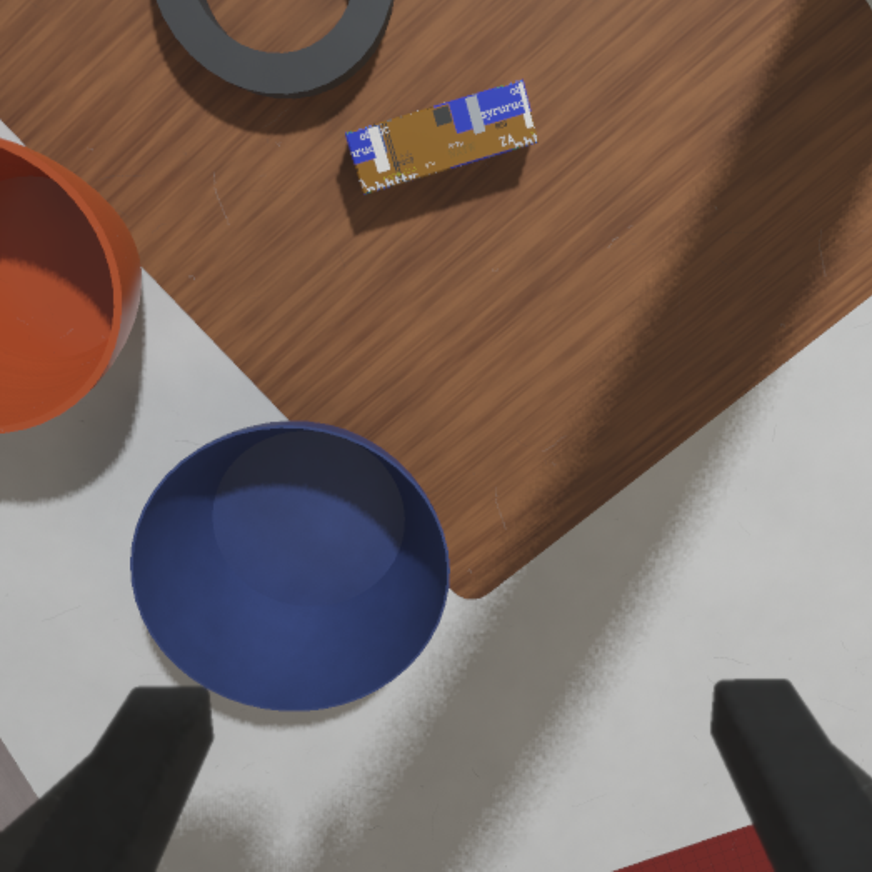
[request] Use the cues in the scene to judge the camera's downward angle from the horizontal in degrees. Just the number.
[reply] 72
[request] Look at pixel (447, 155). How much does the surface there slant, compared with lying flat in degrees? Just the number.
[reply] 0
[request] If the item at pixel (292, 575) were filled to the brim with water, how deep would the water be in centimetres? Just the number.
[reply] 6.7
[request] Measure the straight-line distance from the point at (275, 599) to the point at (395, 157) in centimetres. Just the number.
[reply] 26.5
